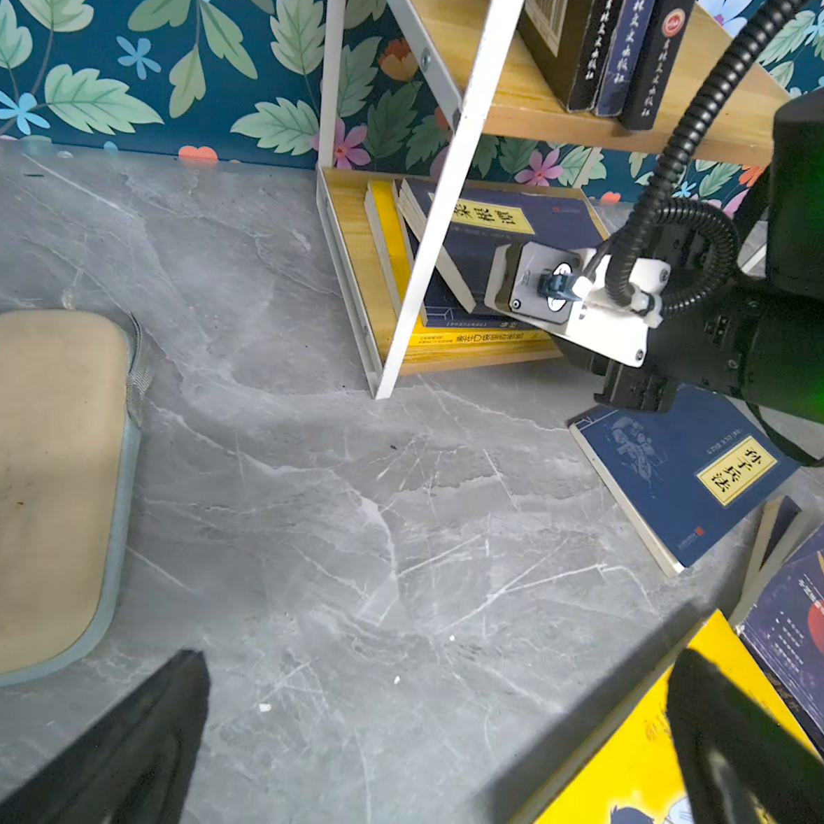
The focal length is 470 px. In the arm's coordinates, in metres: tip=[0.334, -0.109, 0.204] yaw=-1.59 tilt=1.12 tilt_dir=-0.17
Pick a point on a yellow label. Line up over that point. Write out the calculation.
Yellow label: pixel (745, 461)
Going straight down, the gripper lands at: (325, 739)
Error right in the picture ≈ 0.338 m
Error up in the picture ≈ 0.194 m
Picture right, in the arm's axes = (cos(yaw), sin(yaw)) = (cos(-1.59), sin(-1.59)) = (-0.019, -1.000)
Picture up, in the arm's axes = (-sin(yaw), cos(yaw)) = (1.000, -0.019)
Move = error right × picture right + error up × picture up = 0.338 × (-0.019, -1.000) + 0.194 × (1.000, -0.019) = (0.188, -0.342) m
New position = tip + move = (0.334, -0.109) + (0.188, -0.342) = (0.522, -0.451) m
Length of the move = √(0.188² + (-0.342)²) = 0.390 m
Already lined up (within 0.02 m)? 0.390 ≥ 0.02, so no
